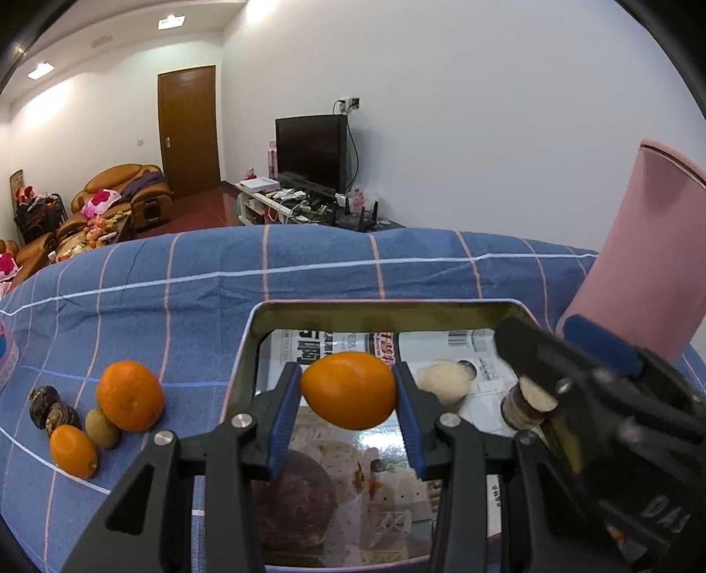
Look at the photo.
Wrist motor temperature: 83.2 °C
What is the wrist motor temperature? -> The wrist motor temperature is 83.2 °C.
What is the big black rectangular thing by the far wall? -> A television
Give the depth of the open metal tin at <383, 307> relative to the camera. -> From the lens, the open metal tin at <383, 307> is about 18.1 centimetres away.
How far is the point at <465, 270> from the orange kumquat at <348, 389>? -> The vector from the point at <465, 270> to the orange kumquat at <348, 389> has a length of 16.9 centimetres.
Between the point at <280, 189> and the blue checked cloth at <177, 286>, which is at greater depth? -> Comparing the blue checked cloth at <177, 286> and the point at <280, 189>, the more distant object is the point at <280, 189>.
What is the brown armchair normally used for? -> It is used for sitting on.
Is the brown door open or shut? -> Shut
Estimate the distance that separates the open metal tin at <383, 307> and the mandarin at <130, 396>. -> The distance separating the open metal tin at <383, 307> and the mandarin at <130, 396> is roughly 17.4 centimetres.
